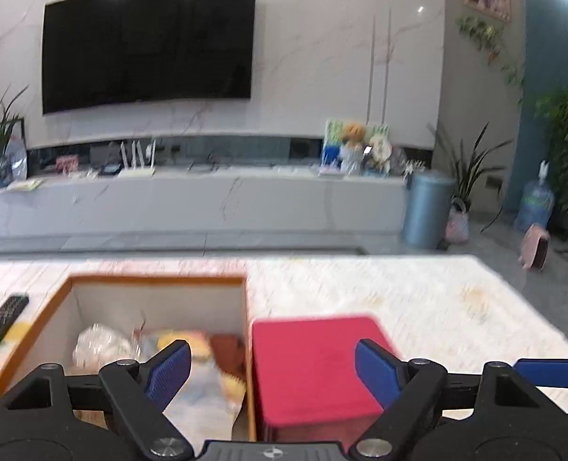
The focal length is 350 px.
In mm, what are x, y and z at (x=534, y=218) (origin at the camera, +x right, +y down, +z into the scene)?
(1825, -133, 2084)

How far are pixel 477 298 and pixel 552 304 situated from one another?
1184 mm

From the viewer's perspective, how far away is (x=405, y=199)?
185.8 centimetres

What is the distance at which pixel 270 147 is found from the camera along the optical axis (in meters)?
1.930

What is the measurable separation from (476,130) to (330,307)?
6.878ft

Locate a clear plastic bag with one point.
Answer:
[104, 348]

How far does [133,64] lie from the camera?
60.92 inches

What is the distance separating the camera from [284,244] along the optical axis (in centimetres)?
170.8

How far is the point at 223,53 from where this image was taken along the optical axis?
5.257 feet

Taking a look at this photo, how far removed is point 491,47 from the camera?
1826 mm

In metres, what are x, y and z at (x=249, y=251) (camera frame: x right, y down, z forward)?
(-0.162, 0.095, 1.625)

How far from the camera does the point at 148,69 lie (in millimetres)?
1570

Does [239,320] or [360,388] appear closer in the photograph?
[360,388]

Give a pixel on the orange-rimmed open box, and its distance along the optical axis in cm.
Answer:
[158,280], 36.1 cm

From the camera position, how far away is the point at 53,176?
5.537 feet

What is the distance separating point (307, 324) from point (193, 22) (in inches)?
68.20

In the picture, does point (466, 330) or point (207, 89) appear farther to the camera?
point (207, 89)

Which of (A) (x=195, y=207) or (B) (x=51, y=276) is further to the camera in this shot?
(A) (x=195, y=207)

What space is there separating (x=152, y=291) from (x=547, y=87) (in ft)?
9.667
